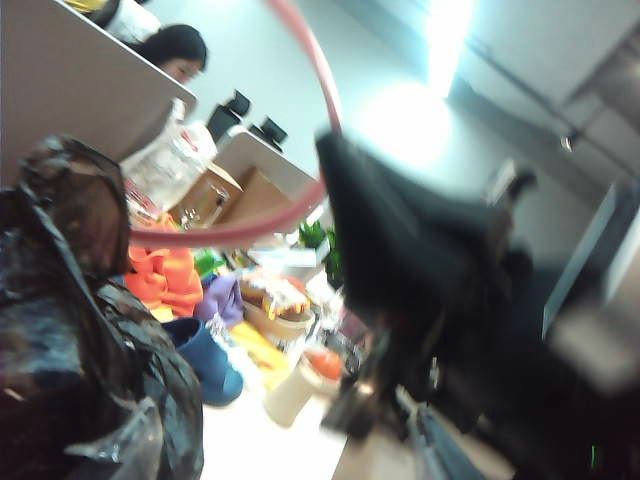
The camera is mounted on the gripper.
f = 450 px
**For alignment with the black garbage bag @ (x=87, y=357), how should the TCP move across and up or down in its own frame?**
7.0 centimetres to the left, 2.6 centimetres down

